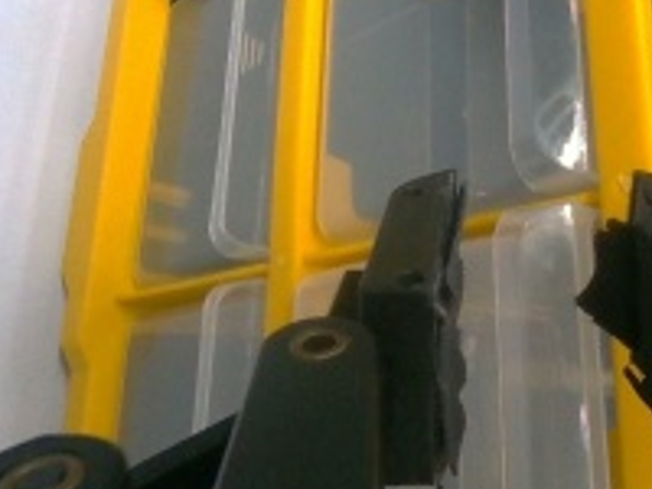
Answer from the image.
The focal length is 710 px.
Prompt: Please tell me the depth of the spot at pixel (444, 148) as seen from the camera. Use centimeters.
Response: 15.6 cm

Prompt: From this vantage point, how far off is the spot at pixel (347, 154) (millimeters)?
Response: 181 mm

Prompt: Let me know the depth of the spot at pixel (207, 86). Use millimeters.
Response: 247 mm

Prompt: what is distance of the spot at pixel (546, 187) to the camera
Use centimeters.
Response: 12.5 cm

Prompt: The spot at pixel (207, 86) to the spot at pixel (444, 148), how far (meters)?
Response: 0.116 m

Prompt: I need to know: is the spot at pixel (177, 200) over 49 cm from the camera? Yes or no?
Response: No

